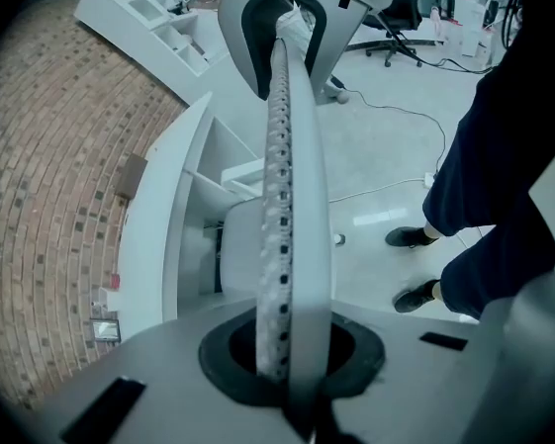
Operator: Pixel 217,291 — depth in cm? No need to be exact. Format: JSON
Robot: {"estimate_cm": 100}
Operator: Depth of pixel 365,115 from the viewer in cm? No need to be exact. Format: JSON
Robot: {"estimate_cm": 86}
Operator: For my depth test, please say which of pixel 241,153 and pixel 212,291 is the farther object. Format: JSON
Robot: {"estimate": "pixel 212,291"}
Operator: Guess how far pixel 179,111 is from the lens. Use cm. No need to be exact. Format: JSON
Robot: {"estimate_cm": 91}
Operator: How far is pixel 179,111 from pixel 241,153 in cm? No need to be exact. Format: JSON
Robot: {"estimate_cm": 78}
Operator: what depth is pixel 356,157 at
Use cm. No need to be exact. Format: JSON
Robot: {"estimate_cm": 84}
